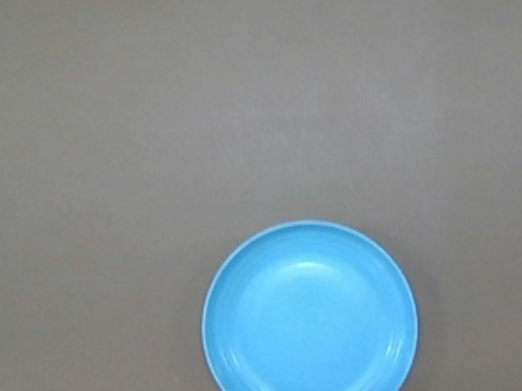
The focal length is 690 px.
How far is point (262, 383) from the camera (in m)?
0.645
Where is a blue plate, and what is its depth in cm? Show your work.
Pixel: (308, 308)
Edge pixels: (202, 328), (416, 328)
Span in pixels = 416 - 202 = 214 px
Real span ≈ 19.7 cm
Distance = focal length · real span / span in pixels = 690 · 19.7 / 214 = 63.5 cm
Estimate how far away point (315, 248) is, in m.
0.642
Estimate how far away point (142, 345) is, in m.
0.659
